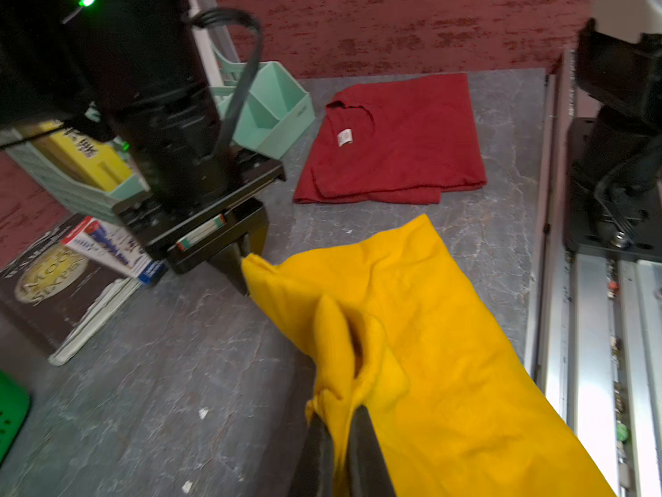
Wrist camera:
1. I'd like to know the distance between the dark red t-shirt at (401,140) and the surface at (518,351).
11.2 inches.
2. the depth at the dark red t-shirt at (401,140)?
16.1 inches.
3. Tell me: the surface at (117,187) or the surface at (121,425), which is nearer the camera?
The surface at (121,425).
